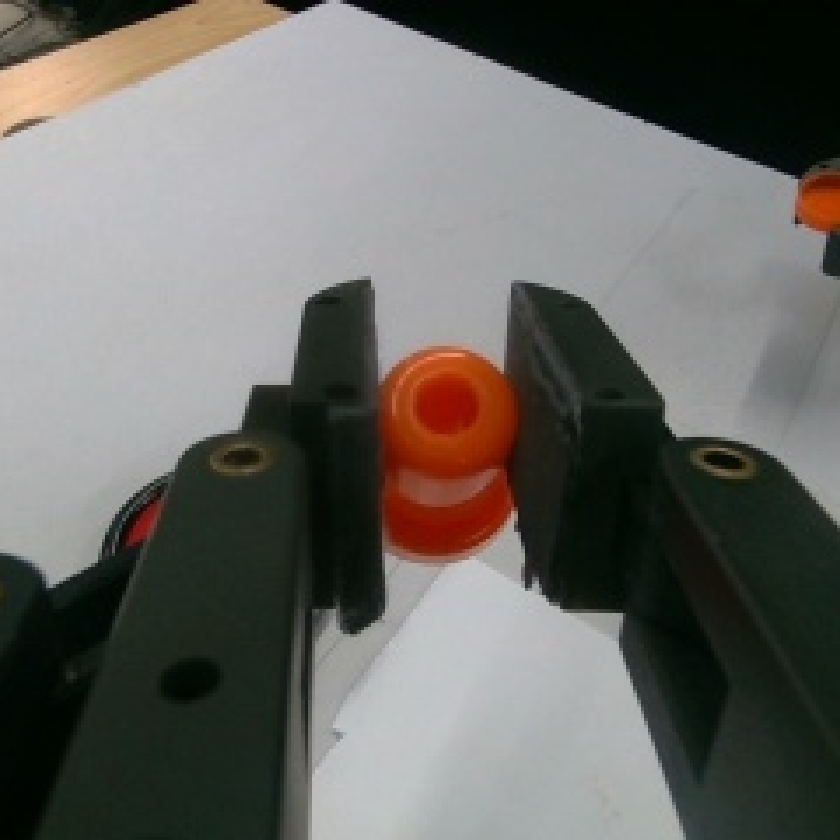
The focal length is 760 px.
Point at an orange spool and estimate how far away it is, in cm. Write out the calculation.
Position in the image: (446, 400)
Edges: (449, 348), (449, 561)
Size in pixels = 561 - 348 = 213 px
True size ≈ 3.0 cm
Distance = focal length · true size / size in pixels = 760 · 3.0 / 213 = 10.7 cm
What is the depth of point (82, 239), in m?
0.336
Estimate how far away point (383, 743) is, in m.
0.208
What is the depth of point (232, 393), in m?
0.287
